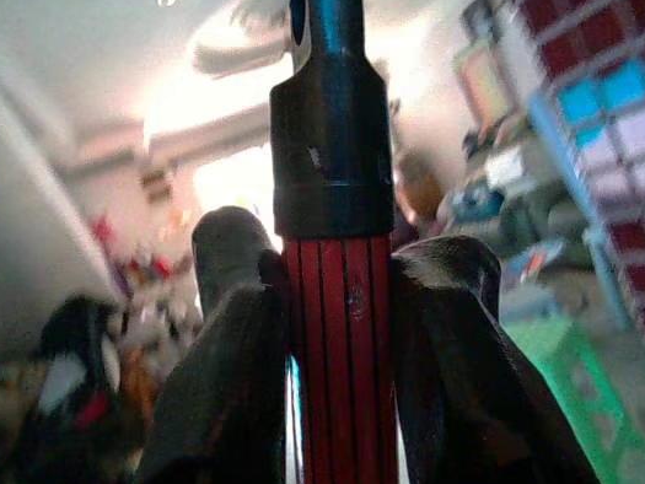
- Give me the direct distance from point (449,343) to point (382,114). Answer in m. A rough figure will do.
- 0.04 m
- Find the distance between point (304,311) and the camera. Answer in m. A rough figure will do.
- 0.09 m
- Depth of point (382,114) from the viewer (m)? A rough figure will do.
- 0.09 m
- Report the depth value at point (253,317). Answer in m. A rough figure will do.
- 0.07 m
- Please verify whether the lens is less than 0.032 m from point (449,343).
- no
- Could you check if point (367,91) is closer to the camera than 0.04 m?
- no
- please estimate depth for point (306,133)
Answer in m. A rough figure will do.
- 0.08 m
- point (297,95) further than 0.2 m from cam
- no
